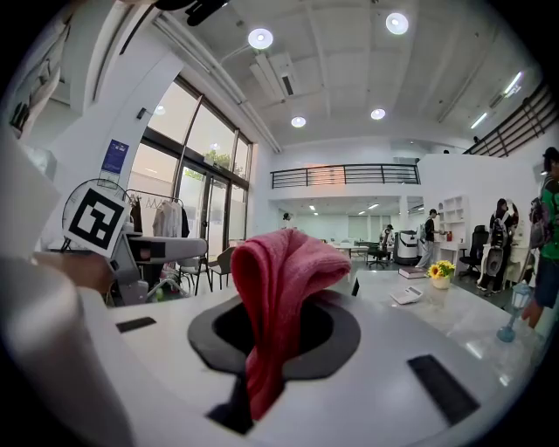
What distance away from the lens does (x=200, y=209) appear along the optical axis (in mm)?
2950

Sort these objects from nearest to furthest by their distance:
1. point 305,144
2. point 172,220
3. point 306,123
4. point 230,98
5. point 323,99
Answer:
point 172,220 → point 230,98 → point 323,99 → point 306,123 → point 305,144

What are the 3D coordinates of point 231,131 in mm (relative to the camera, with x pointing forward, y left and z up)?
(3804, 1563, 2868)

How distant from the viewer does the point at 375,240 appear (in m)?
4.96

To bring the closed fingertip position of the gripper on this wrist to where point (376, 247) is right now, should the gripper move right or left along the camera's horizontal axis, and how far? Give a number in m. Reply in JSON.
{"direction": "right", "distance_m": 3.170}

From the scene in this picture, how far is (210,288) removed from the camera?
2010 millimetres

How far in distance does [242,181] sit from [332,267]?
4.53 m

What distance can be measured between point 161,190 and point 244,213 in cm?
269.6

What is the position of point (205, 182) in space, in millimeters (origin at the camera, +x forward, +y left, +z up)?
(3038, 1854, 875)

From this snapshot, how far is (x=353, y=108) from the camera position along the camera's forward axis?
362.6 cm

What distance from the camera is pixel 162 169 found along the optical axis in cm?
207.3

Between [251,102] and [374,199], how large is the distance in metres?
5.54

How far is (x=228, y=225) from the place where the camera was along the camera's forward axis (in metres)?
3.75

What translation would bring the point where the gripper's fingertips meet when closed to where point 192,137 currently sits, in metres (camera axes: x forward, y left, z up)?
(2.440, 2.064, 1.974)

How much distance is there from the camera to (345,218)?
5.69m

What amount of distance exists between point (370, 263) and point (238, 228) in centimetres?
446.0

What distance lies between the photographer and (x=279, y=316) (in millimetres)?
68

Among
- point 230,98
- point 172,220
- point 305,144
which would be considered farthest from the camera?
point 305,144

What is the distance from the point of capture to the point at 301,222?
21.026 ft

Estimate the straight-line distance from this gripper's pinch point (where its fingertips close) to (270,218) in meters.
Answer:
5.42

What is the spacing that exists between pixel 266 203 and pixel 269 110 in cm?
360.9

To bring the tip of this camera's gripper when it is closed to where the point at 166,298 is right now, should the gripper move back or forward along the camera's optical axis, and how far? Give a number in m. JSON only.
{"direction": "forward", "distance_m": 1.289}

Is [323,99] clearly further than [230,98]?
Yes

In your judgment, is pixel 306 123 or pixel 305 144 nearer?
pixel 306 123

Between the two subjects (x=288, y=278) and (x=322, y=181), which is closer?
(x=288, y=278)

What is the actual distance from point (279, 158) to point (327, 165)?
206.9 centimetres

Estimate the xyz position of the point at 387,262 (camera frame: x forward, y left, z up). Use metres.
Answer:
(3.557, -3.635, -1.511)
